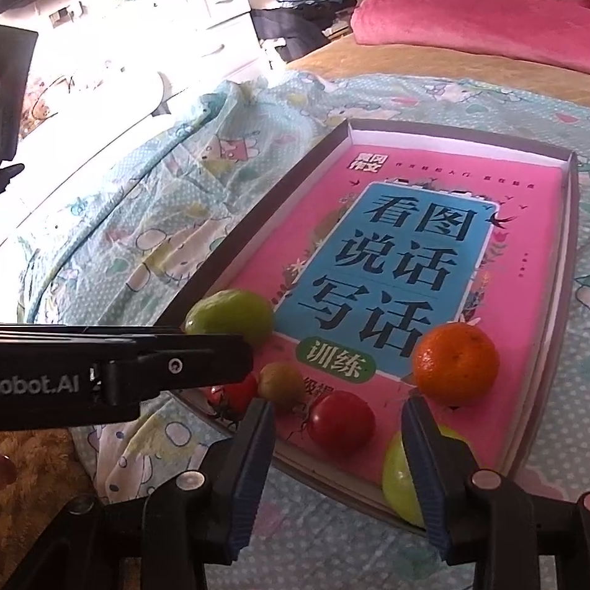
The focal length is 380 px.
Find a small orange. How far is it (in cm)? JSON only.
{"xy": [454, 361], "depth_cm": 16.8}
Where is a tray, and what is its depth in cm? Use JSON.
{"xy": [399, 229], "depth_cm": 27.6}
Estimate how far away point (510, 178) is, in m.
0.287
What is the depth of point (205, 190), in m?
0.380
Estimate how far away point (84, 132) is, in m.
0.889
